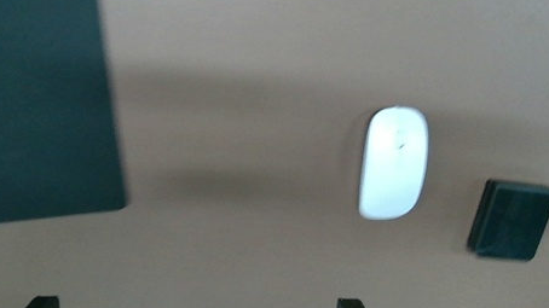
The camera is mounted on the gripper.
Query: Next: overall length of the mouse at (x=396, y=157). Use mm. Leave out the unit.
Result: 115
